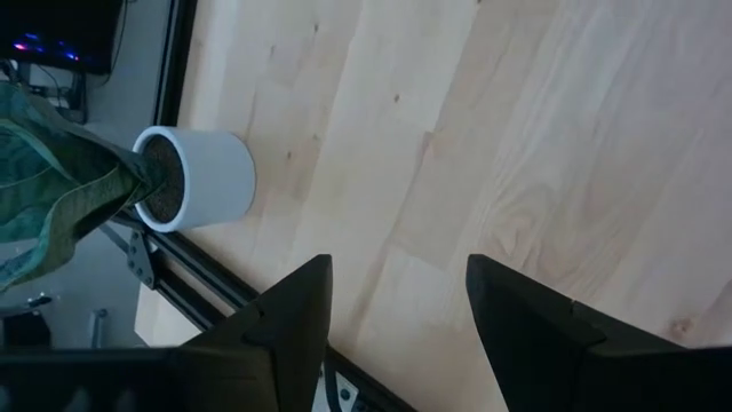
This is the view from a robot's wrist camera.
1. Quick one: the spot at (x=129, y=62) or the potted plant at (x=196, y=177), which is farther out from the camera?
The spot at (x=129, y=62), I'd say.
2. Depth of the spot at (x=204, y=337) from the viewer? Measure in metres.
Around 0.061 m.
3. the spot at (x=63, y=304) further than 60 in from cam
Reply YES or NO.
YES
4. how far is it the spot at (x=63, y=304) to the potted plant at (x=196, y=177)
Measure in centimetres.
Best guess: 351.6 cm.
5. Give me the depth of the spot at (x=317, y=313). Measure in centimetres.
Somewhere near 8.6 cm.
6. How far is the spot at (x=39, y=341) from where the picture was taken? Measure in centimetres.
Roughly 289.0 cm.
